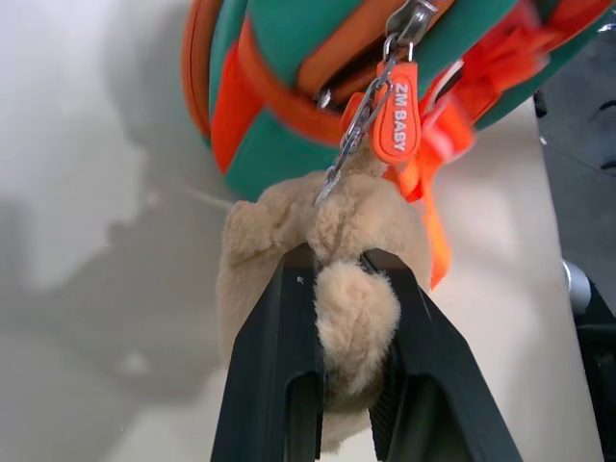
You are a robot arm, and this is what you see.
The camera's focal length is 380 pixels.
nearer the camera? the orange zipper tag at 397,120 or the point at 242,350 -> the point at 242,350
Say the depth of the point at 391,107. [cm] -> about 9.1cm
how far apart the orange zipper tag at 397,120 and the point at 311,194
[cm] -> about 2.9cm
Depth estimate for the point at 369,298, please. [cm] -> about 6.6cm
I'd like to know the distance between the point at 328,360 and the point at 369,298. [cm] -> about 1.3cm
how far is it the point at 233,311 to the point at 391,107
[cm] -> about 6.7cm
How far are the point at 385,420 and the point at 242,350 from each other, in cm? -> about 2.8cm
